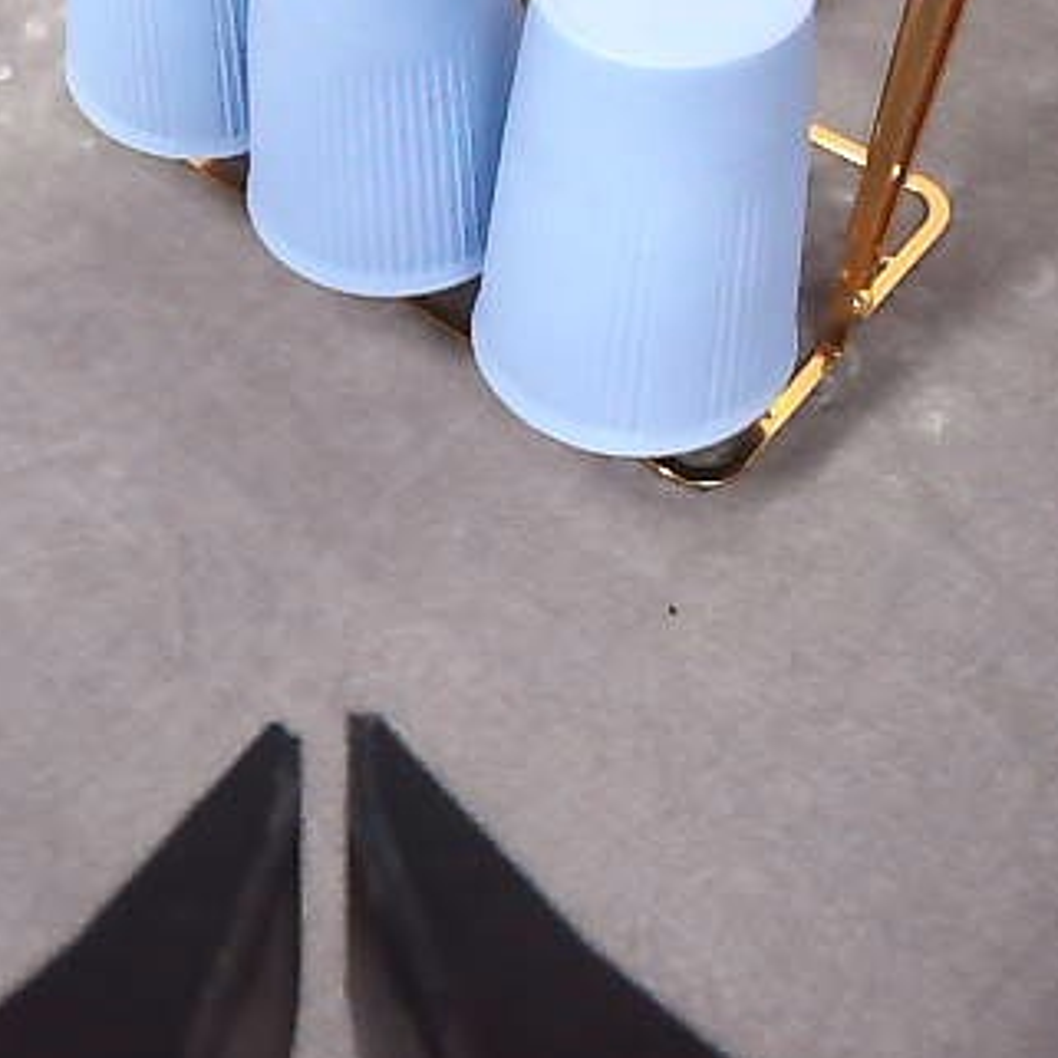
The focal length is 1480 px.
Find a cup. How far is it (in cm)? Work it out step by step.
Position in the image: (654, 196)
Opposite edges: (502, 168), (804, 188)
Span in the image = √((804 - 502)² + (188 - 168)²) = 303 px
Real span ≈ 6.4 cm
Depth = focal length · real span / span in the image = 1480 · 6.4 / 303 = 31.3 cm
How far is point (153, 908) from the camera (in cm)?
9.0
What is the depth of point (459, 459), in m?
0.415
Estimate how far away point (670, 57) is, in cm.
28.5
